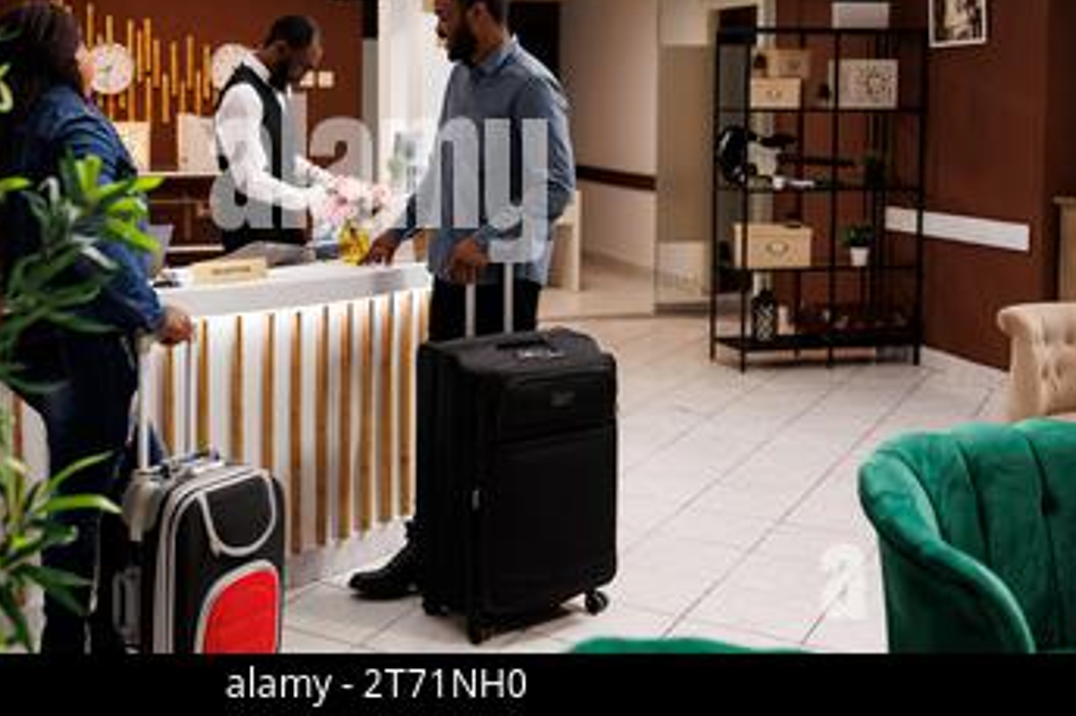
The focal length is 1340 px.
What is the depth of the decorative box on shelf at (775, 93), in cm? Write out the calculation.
Endpoints: (749, 93), (801, 93)
Real span ≈ 32.5 cm
Apparent span = 801 − 749 = 52 px
Distance from the camera = focal length × real span / apparent span = 1340 × 32.5 / 52 = 837.5 cm
